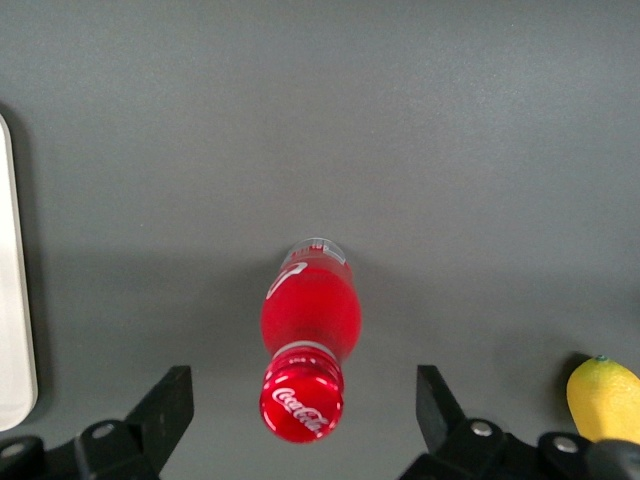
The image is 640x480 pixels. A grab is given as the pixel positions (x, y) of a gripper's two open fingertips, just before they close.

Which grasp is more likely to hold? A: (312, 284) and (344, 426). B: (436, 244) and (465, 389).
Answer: A

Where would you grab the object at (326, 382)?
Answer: [[235, 365], [366, 334]]

